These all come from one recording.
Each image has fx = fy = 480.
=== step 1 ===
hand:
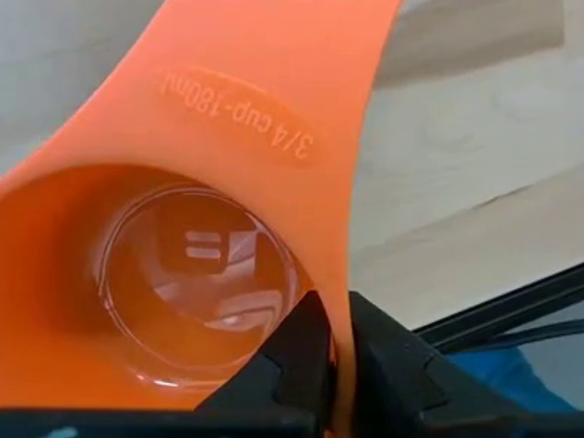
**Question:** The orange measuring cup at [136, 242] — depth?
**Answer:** 4.9 inches

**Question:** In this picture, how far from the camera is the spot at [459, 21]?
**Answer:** 6.6 inches

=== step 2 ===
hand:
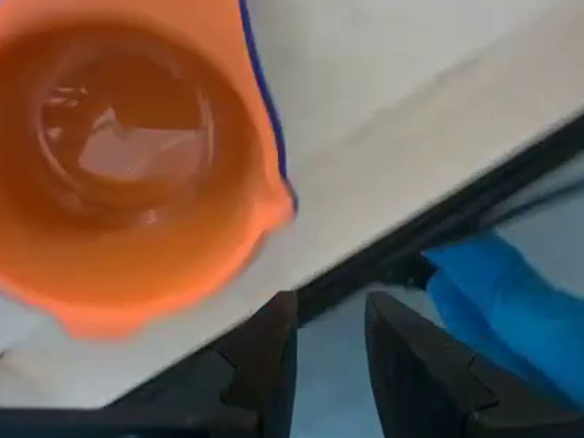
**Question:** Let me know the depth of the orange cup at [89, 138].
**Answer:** 6.2 inches

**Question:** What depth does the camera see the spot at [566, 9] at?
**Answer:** 7.4 inches

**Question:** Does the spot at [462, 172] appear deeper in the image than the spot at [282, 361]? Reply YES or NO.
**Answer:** YES

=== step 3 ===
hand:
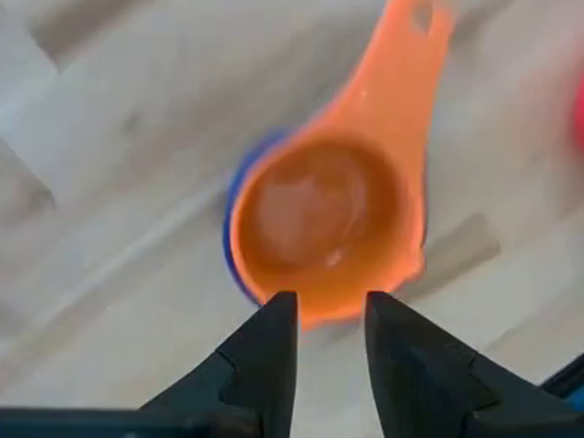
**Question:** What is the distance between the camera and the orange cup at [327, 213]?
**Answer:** 9.2 inches

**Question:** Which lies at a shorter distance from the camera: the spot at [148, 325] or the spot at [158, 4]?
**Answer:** the spot at [158, 4]

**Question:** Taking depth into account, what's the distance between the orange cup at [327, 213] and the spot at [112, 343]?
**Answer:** 5.2 inches

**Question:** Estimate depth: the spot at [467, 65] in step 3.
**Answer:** 9.7 inches

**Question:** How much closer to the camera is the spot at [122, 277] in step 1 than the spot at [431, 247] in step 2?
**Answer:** 3.9 inches

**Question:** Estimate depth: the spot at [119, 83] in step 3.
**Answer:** 8.7 inches

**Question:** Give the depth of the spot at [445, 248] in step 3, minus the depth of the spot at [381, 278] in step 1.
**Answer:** 2.6 inches

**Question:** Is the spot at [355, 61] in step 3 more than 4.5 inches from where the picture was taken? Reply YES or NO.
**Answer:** YES

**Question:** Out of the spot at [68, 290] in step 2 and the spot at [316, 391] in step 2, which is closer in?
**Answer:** the spot at [68, 290] in step 2

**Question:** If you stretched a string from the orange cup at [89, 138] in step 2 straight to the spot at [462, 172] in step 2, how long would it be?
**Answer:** 5.9 inches

